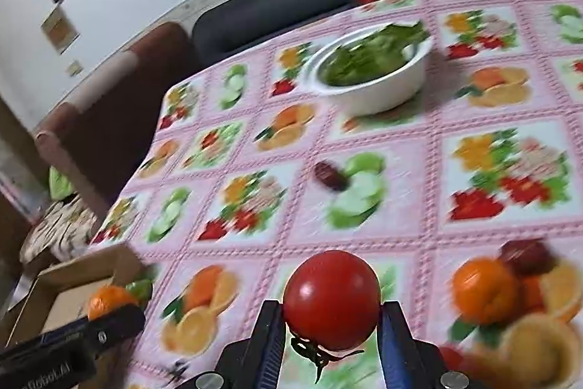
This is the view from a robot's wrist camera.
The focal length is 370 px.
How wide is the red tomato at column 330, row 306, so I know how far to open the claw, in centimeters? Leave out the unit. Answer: 3.0
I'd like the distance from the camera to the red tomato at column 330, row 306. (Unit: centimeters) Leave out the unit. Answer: 10.6
